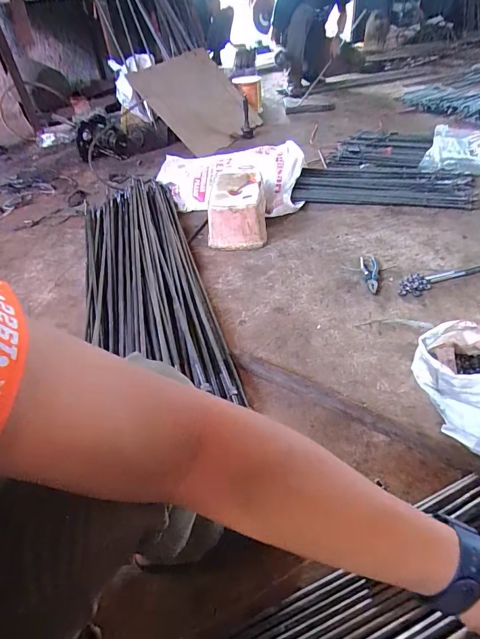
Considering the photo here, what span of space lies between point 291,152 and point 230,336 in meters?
0.848

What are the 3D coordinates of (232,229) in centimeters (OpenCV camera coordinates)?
(-2.4, -30.5, 128.2)

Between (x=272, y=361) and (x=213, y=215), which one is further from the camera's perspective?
(x=213, y=215)

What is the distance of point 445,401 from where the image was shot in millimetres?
750

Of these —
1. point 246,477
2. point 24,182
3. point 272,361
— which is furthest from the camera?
point 24,182

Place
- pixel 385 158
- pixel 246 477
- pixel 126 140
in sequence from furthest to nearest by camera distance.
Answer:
pixel 126 140
pixel 385 158
pixel 246 477

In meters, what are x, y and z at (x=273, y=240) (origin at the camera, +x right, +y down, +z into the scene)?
(0.119, -0.279, 1.336)

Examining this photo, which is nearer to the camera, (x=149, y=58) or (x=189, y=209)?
(x=189, y=209)

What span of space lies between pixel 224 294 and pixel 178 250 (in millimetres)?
257

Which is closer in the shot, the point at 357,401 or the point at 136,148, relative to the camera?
the point at 357,401

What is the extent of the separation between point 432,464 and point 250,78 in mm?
2501

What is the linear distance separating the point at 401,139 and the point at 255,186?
979 millimetres

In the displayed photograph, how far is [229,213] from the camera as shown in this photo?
1.231m

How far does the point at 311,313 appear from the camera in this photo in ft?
3.454

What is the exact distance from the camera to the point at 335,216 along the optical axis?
4.722ft

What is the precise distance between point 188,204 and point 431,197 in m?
0.953

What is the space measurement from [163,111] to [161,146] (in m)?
0.276

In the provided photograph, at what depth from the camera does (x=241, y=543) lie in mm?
654

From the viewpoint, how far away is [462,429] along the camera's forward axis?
0.714 m

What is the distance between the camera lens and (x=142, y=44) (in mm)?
2356

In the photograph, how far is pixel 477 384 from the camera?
26.01 inches

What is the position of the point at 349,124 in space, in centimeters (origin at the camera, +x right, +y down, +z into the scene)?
(65.7, -117.4, 226.9)

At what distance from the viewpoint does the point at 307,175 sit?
1.524 meters
